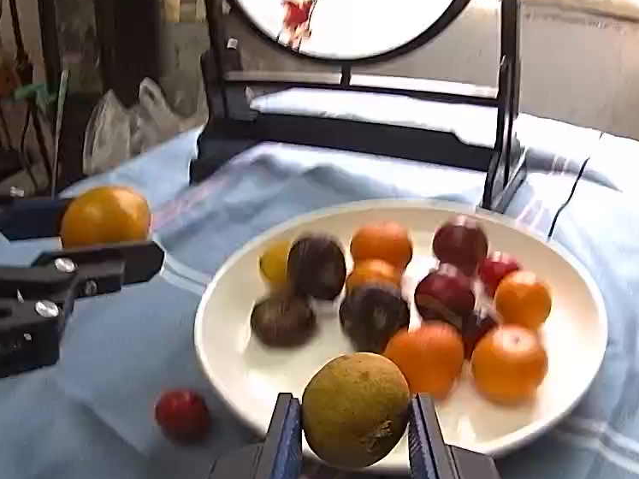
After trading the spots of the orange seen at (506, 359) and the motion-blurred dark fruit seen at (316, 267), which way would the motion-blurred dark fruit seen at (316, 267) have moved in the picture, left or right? right
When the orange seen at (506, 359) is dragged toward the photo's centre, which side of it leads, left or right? left
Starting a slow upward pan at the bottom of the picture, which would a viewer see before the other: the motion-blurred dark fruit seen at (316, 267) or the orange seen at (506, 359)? the orange
